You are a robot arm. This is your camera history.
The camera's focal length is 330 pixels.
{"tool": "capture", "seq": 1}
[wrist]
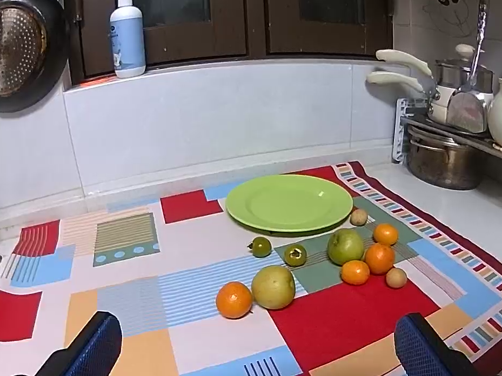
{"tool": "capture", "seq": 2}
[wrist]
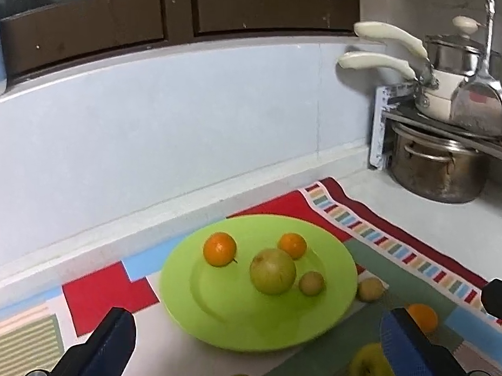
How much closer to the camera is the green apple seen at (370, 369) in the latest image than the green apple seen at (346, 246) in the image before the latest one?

7.0 in

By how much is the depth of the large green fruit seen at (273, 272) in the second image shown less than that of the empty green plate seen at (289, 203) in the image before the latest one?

10.2 in

